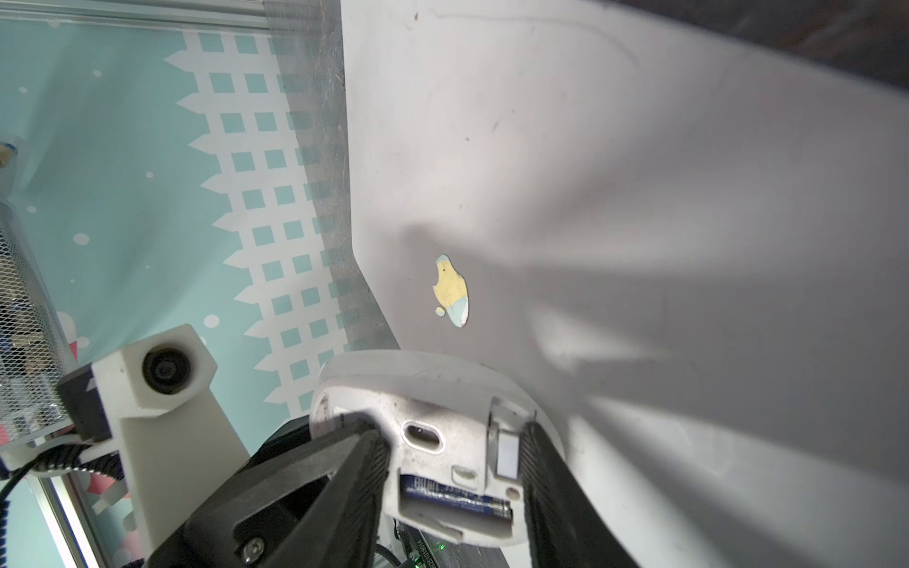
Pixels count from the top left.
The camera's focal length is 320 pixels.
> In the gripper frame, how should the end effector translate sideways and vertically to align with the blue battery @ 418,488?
Left 1 cm and down 3 cm.
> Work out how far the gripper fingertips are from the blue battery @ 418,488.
4 cm.
